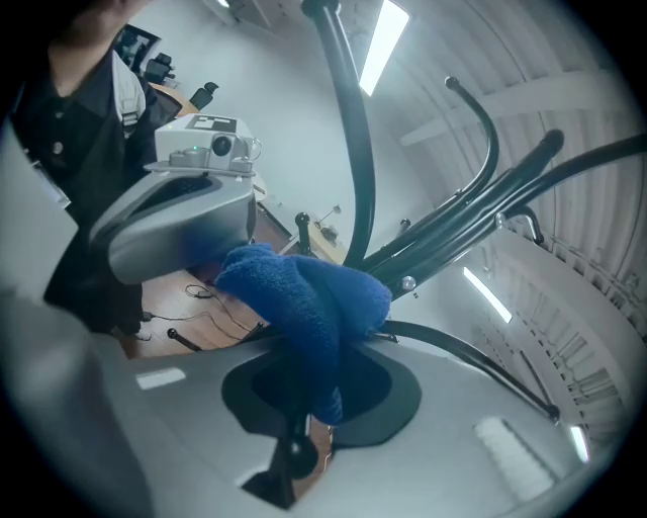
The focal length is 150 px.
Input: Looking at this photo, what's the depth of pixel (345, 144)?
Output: I'd estimate 213.0 cm.
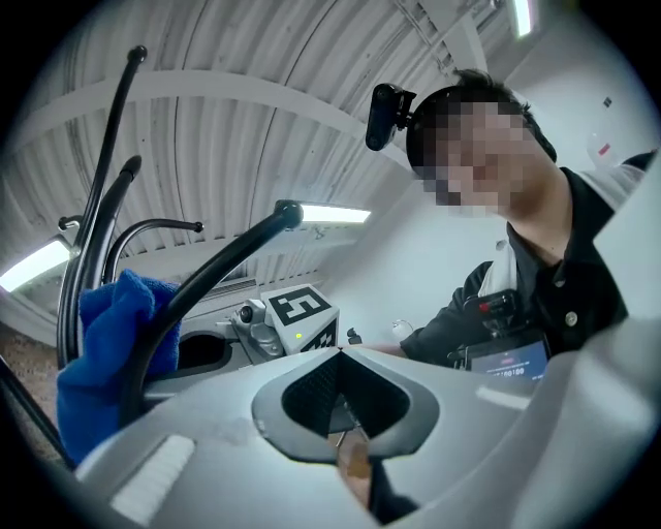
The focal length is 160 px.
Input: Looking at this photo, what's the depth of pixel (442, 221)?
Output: I'd estimate 194.5 cm.
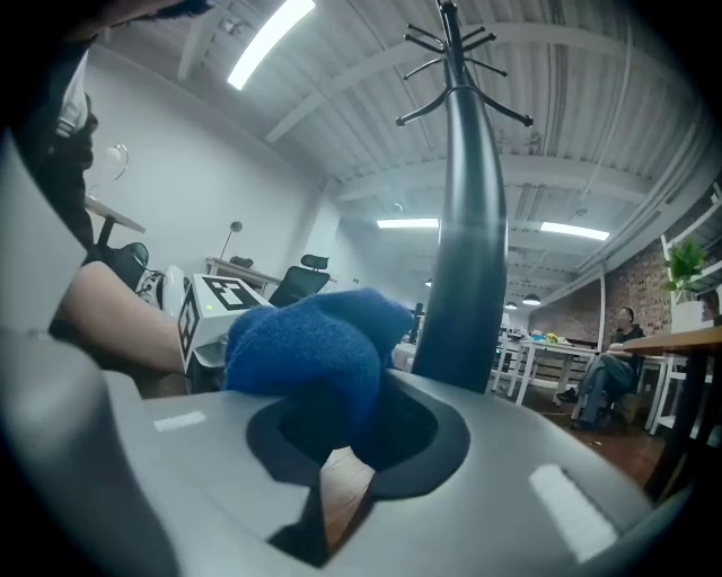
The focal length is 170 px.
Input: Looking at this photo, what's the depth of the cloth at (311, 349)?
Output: I'd estimate 6.5 cm.
